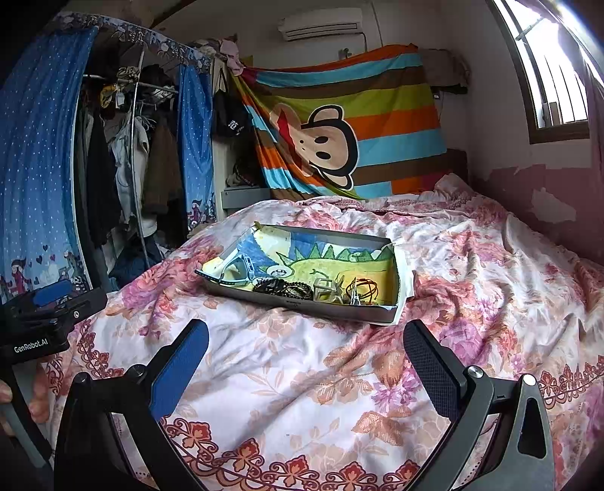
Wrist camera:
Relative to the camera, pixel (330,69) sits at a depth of 135.9 centimetres.
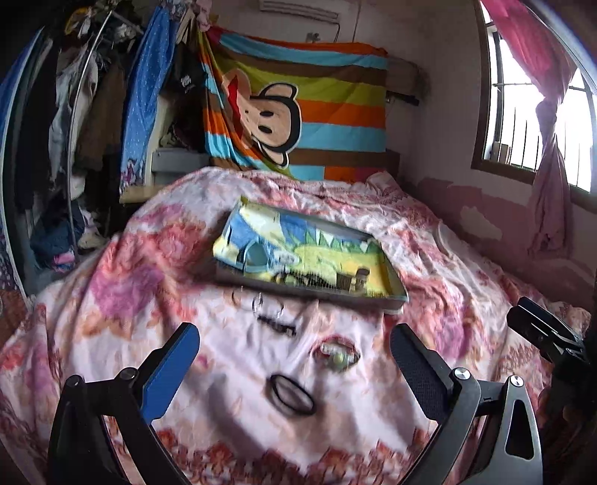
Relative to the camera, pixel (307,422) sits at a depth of 16.6 centimetres.
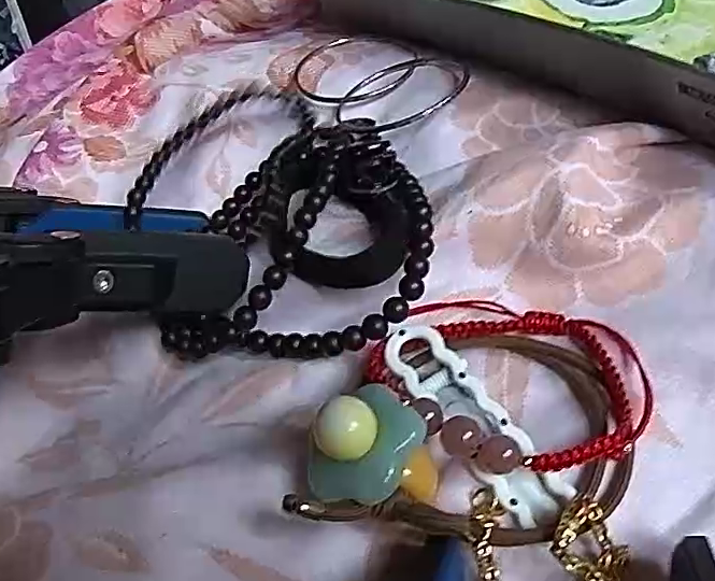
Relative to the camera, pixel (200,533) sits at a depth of 11.6 centimetres.
